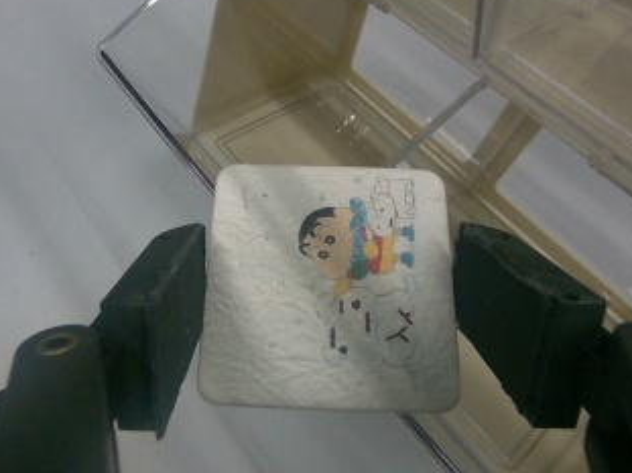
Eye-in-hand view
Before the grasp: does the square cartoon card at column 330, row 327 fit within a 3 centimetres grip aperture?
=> nope
